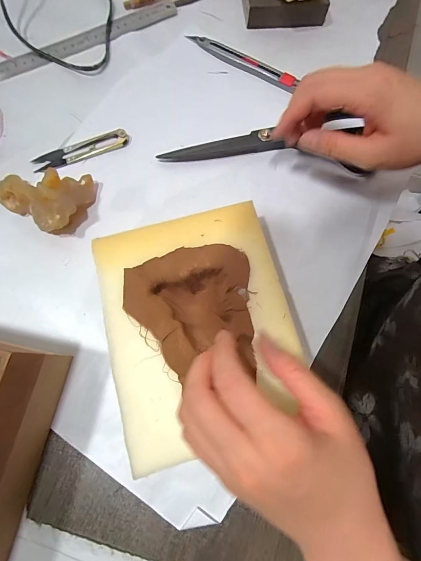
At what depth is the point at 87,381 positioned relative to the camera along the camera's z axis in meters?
0.278

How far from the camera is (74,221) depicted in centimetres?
31.3

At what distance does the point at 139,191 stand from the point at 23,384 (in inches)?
8.24

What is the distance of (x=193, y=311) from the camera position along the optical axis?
0.272 meters

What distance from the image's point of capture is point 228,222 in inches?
10.62

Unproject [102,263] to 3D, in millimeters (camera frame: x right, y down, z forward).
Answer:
(-93, -15, 261)

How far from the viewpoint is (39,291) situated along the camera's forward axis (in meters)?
0.293

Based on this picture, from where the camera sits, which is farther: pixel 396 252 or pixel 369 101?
pixel 396 252

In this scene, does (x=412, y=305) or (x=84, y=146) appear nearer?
(x=412, y=305)

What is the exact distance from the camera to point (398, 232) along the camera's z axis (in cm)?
113.5

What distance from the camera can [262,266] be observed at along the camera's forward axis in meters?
0.260

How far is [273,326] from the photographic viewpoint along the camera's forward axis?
0.247 m

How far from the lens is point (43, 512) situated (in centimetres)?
25.0

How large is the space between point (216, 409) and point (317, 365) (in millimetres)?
145

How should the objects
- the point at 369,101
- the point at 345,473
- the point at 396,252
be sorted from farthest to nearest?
the point at 396,252, the point at 369,101, the point at 345,473

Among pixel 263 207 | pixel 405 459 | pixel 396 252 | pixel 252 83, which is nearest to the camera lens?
pixel 405 459

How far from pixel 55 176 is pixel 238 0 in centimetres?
35.2

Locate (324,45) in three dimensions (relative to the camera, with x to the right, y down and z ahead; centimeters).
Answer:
(15.2, -31.3, 40.6)

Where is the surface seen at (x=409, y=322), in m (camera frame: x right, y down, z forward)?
(0.150, 0.032, 0.229)

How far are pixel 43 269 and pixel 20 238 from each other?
42 mm

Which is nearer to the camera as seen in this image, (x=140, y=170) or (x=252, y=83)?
(x=140, y=170)

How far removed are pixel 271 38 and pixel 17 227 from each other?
1.270 feet

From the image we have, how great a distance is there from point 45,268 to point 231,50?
333 millimetres
